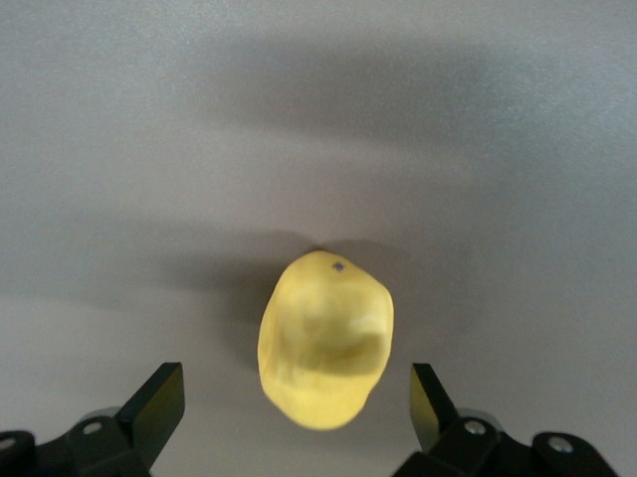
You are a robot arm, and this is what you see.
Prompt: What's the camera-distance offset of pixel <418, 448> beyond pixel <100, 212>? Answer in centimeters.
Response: 6.6

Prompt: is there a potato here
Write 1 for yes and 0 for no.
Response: 1

